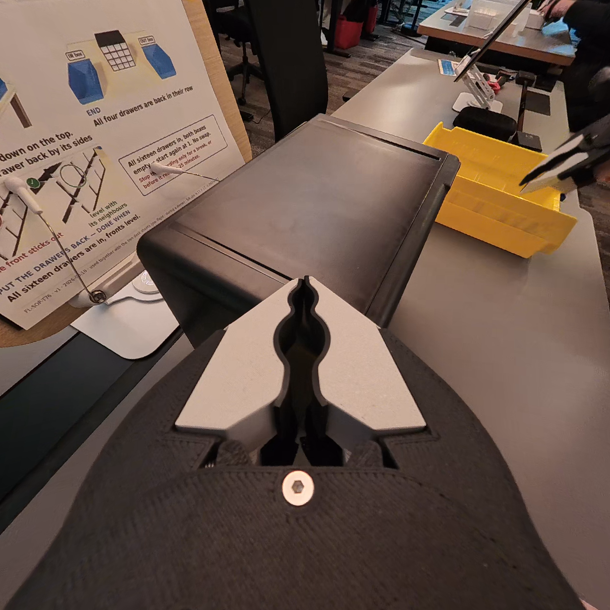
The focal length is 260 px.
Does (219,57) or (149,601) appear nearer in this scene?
(149,601)

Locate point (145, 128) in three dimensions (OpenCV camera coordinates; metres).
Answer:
(-0.146, -0.162, 0.244)

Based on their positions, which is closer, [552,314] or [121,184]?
[121,184]

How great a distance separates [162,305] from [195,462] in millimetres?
372

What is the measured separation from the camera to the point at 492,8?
4.449 feet

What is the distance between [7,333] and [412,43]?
5.915 m

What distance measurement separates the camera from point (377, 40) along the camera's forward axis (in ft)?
13.303

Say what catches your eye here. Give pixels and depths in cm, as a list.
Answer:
- black case [485,122]: 85.1 cm
- tablet stand [475,87]: 93.6 cm
- instruction poster [93,142]: 21.4 cm
- yellow bin [485,200]: 46.6 cm
- black cabinet [308,207]: 19.5 cm

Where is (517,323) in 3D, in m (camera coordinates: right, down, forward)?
(0.341, 0.029, 0.422)

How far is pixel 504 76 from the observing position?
119.8 cm

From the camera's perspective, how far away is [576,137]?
1.483 ft

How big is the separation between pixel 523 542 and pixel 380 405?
3.3 centimetres

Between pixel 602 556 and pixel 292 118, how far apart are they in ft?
3.748

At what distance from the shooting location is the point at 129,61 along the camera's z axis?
22.3 centimetres

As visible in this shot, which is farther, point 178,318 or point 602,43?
point 602,43

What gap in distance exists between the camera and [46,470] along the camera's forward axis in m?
0.268

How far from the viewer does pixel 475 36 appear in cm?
130.4

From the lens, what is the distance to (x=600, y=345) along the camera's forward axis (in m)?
0.410
